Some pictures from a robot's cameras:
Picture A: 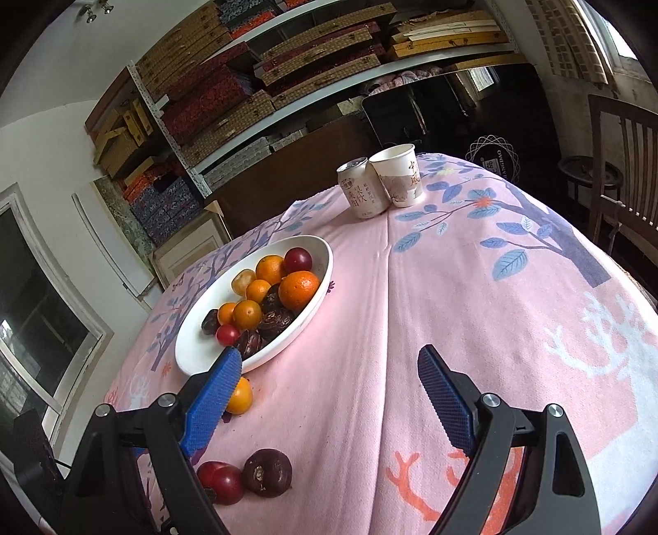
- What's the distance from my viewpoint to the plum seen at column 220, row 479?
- 134 mm
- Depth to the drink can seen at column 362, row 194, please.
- 370 mm
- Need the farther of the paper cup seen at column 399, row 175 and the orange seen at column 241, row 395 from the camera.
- the paper cup
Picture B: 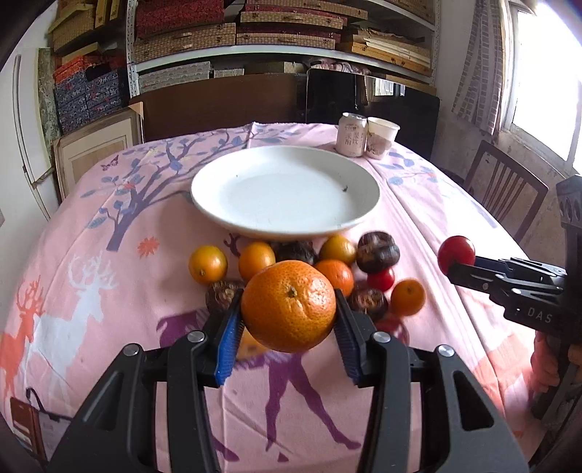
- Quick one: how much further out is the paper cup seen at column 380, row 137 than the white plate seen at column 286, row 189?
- 87 mm
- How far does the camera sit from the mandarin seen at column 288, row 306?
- 90 mm
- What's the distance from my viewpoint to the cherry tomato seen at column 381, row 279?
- 193 mm
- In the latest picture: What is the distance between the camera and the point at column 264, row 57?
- 955 mm
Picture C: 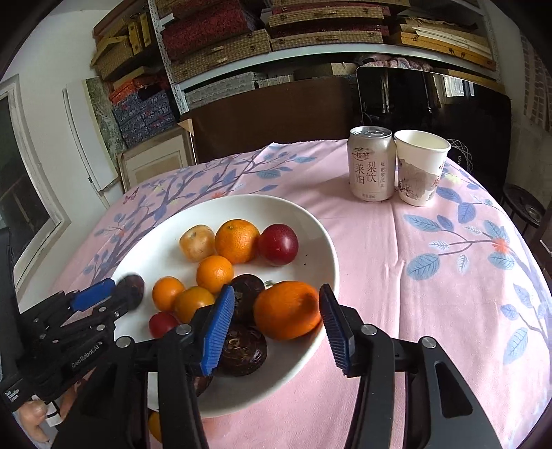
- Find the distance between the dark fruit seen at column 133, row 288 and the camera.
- 155 mm
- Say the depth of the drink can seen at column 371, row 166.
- 226 mm
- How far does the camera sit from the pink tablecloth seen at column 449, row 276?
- 146 mm
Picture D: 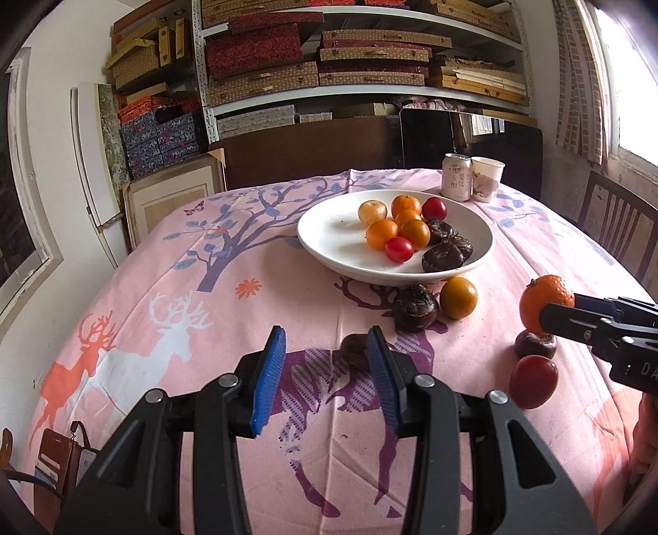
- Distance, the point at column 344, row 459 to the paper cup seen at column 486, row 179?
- 503 mm
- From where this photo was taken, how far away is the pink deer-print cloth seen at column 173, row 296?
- 276 mm
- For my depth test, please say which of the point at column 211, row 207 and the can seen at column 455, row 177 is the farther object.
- the point at column 211, row 207
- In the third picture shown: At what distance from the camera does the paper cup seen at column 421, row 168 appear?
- 192 mm
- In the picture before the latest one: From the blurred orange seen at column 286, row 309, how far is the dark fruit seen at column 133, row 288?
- 138 mm
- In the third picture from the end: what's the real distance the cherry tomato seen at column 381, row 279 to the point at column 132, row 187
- 425 mm
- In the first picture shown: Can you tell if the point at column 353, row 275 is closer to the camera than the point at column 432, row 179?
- yes
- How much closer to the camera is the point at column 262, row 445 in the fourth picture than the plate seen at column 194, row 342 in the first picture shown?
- 187 mm
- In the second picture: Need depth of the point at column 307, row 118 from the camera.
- 1037 mm
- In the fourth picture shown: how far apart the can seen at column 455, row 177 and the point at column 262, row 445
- 502 mm
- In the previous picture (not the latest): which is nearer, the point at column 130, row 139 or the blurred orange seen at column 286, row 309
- the blurred orange seen at column 286, row 309
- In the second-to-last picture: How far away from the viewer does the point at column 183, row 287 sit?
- 177 mm
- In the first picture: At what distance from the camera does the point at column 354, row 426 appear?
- 159 mm
